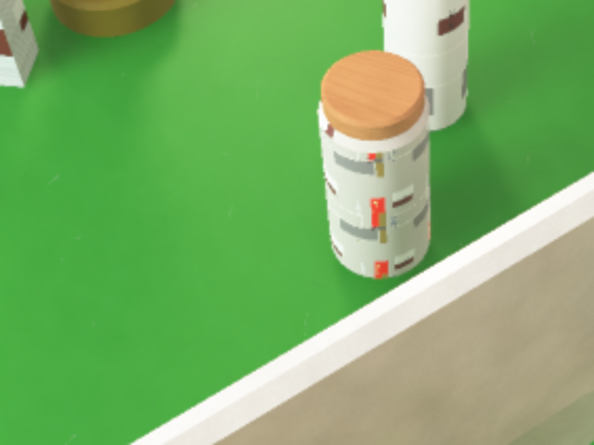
What distance separates point (550, 286) from the camera?
Answer: ~44.5cm.
Tell me how far into the scene point (97, 34) sits, measured from the camera.
Answer: ~93.1cm.
Which is nearer to the camera, would you say: point (422, 171) or point (483, 366)?
Answer: Point (483, 366).
